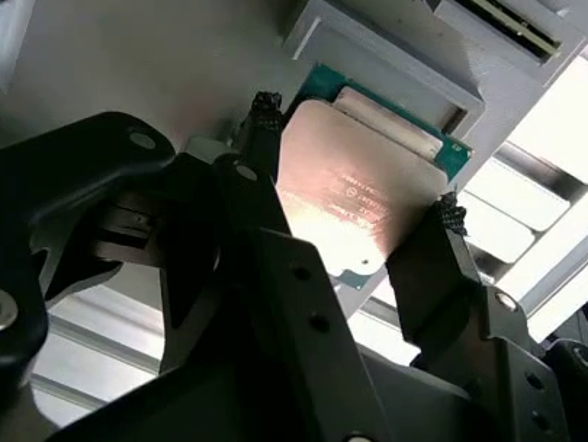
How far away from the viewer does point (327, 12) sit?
0.487ft

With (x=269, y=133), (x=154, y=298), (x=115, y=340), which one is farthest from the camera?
(x=115, y=340)

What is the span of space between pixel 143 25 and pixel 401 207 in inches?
3.56

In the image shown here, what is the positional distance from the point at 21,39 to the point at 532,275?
19.1cm

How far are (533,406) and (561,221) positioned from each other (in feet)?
0.439

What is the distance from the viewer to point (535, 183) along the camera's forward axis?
0.194 metres

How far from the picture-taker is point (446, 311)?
0.419ft

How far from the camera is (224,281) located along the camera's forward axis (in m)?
0.091

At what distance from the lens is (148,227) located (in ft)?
0.348

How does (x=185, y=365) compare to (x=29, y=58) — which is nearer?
(x=185, y=365)

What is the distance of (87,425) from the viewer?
6.2cm

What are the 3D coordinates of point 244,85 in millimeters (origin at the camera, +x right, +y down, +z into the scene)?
(-15, -41, 173)

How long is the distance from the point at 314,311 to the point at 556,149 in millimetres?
139

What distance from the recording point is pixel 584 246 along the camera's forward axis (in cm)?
20.8

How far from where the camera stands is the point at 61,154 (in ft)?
0.306

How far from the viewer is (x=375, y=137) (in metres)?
0.135

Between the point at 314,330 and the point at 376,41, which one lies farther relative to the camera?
the point at 376,41

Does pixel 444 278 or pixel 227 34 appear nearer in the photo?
pixel 444 278

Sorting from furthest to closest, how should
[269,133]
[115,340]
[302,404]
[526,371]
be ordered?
[115,340], [269,133], [526,371], [302,404]

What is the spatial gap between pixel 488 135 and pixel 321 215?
0.217 ft

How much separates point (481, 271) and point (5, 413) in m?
0.185

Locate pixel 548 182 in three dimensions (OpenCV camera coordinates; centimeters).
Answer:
(8.7, -1.3, 19.5)

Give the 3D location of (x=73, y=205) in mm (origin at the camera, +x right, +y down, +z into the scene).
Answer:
(-34, -2, 89)
